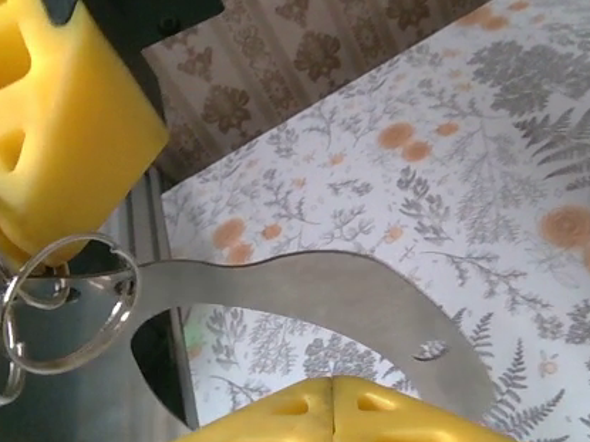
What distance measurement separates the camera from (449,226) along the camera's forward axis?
460mm

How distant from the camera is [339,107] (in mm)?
659

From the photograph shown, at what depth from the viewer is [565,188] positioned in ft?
1.415

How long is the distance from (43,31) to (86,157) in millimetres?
21

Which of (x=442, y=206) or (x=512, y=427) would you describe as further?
(x=442, y=206)

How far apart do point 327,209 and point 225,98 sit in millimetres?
274

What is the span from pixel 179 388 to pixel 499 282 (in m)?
0.272

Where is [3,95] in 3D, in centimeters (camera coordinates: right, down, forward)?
(-4.5, -2.0, 8.8)

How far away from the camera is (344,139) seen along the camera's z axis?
1.996ft

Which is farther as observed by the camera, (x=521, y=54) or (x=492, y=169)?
(x=521, y=54)

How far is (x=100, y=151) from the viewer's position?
0.316ft

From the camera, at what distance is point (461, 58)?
0.614m

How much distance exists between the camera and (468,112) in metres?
0.547

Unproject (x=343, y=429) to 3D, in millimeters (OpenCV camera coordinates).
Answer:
(6, 27, 73)

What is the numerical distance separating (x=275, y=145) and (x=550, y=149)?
31.7 cm

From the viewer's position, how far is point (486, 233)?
438 millimetres

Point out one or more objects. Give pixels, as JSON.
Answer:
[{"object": "flat curved metal strip", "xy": [336, 286]}, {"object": "keyring", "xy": [53, 297]}]

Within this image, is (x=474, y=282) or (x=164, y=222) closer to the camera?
(x=474, y=282)
